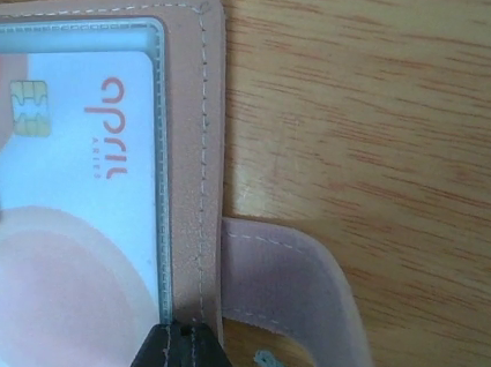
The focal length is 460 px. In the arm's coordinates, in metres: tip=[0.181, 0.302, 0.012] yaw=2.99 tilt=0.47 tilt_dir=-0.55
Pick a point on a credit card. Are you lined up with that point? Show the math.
Credit card: at (57, 287)
Going straight down, the gripper lands at: (189, 336)
Error right in the picture ≈ -0.029 m
Error up in the picture ≈ 0.009 m
Picture right, in the arm's axes = (cos(yaw), sin(yaw)) = (cos(2.99), sin(2.99)) = (-0.989, 0.151)
Picture up, in the arm's axes = (-sin(yaw), cos(yaw)) = (-0.151, -0.989)
Move = error right · picture right + error up · picture up = -0.029 · (-0.989, 0.151) + 0.009 · (-0.151, -0.989) = (0.027, -0.013) m
New position = tip + move = (0.181, 0.302) + (0.027, -0.013) = (0.208, 0.289) m
Length of the move = √(0.027² + (-0.013)²) = 0.030 m
Lined up (within 0.02 m)? 0.030 ≥ 0.02, so no
